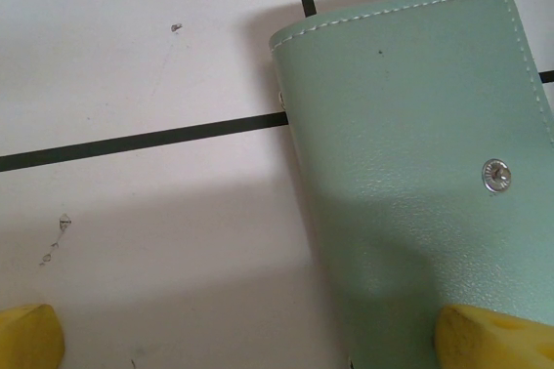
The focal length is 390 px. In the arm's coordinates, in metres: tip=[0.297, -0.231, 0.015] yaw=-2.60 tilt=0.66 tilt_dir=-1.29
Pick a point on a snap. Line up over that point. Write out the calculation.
Snap: at (496, 176)
Where the gripper would land: (238, 316)
Offset right in the image: about 0.062 m
Offset up in the image: about 0.036 m
Image right, in the arm's axes = (cos(yaw), sin(yaw)) = (cos(-2.60), sin(-2.60)) = (-0.857, -0.516)
Image up, in the arm's axes = (-sin(yaw), cos(yaw)) = (0.516, -0.857)
Move = offset right * image right + offset up * image up = 0.062 * (-0.857, -0.516) + 0.036 * (0.516, -0.857) = (-0.035, -0.063) m
Target = tip + move = (0.297, -0.231) + (-0.035, -0.063) = (0.262, -0.294) m
Distance to move = sqrt((-0.035)^2 + (-0.063)^2) = 0.072 m
Already lined up (within 0.02 m)? 0.072 >= 0.02, so no
